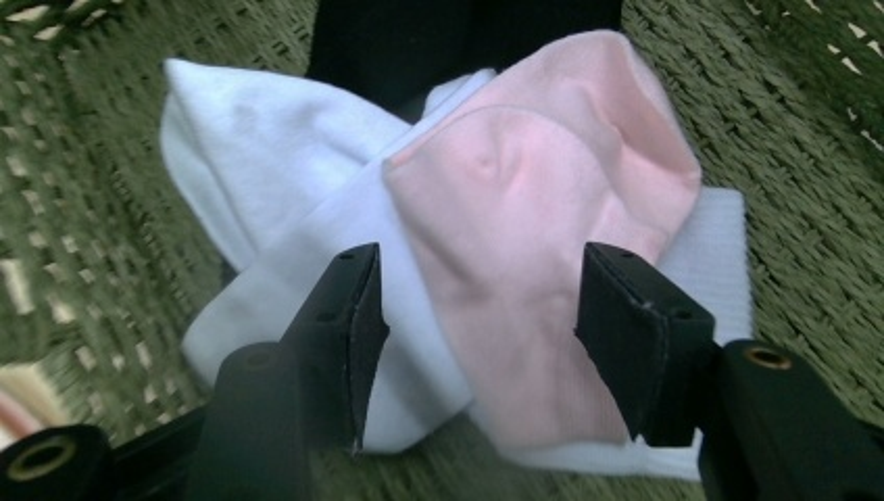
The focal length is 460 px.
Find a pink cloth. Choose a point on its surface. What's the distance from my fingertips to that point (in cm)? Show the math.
Where the fingertips would meet: at (477, 276), depth ≈ 11.2 cm
Pink cloth: at (553, 168), depth ≈ 13.5 cm
Forward = object depth − fingertip depth = 13.5 − 11.2 = 2.3 cm
Right of the fingertips ≈ 2.5 cm
Down from the fingertips ≈ -3.1 cm
Distance = √(forward² + right² + down²) = √(2.3² + 2.5² + (-3.1)²) = 4.6 cm
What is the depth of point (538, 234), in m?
0.124
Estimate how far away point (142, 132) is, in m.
0.189
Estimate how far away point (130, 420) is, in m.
0.119
